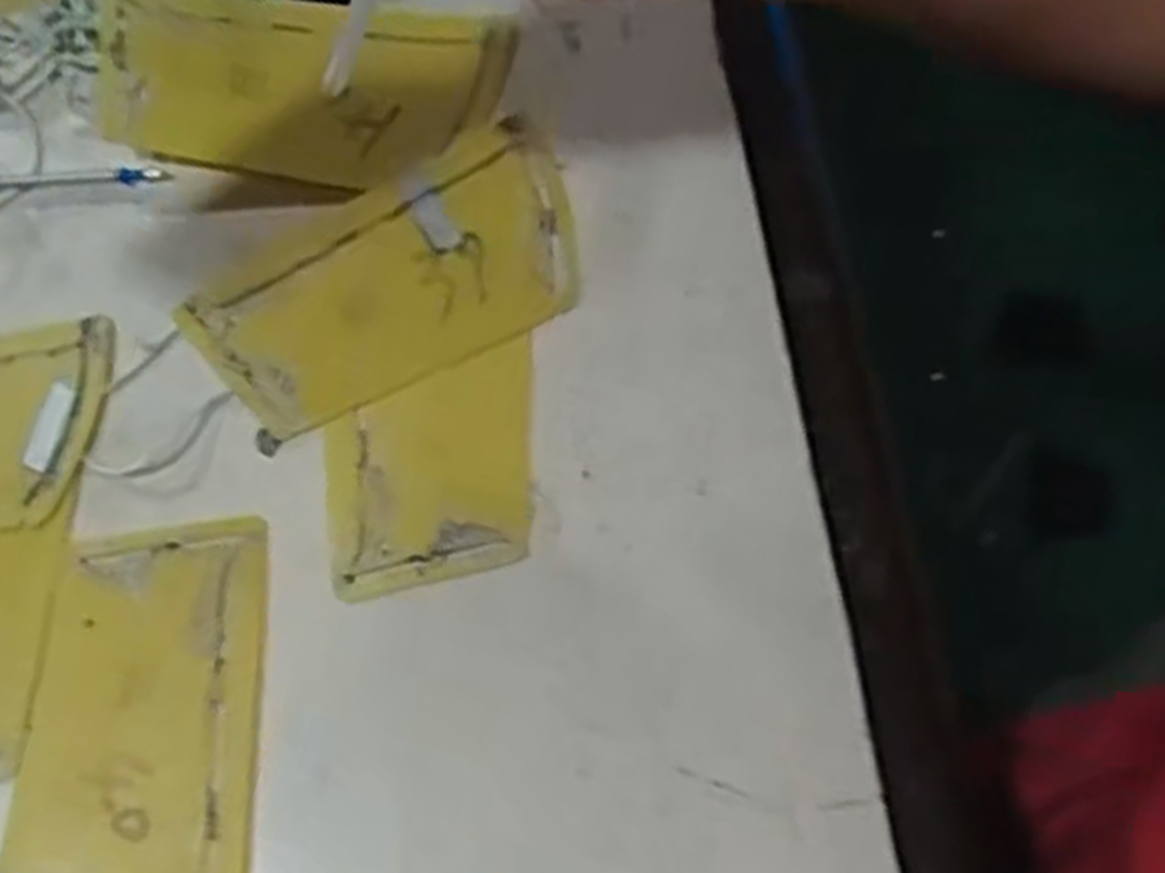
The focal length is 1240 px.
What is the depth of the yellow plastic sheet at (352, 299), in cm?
37.1
